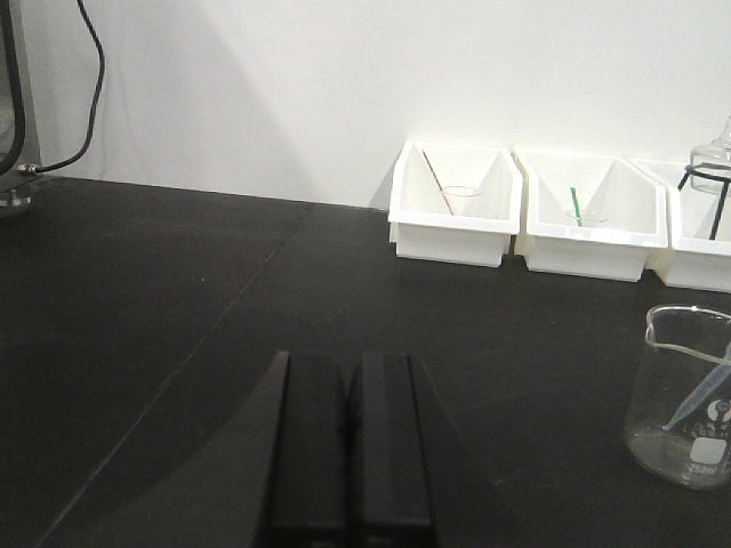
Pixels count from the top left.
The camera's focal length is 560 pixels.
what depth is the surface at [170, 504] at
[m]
0.069 m
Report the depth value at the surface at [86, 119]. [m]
0.936 m
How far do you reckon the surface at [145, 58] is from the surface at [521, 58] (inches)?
22.6 in
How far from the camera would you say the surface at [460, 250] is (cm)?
69.2 cm
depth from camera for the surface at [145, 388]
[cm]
42.8 cm
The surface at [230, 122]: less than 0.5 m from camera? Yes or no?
No
